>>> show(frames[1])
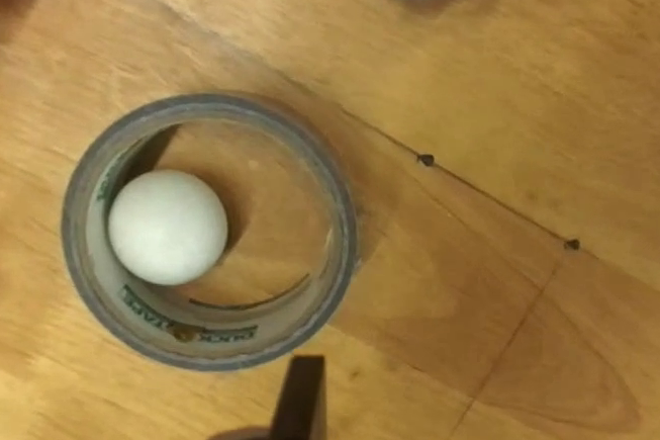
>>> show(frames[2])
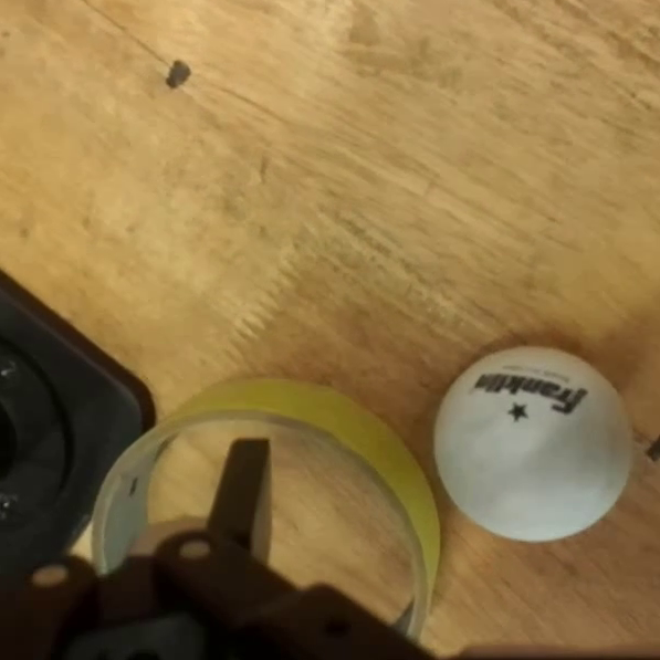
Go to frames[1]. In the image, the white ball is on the left.
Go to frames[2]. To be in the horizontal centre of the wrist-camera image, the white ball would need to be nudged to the left.
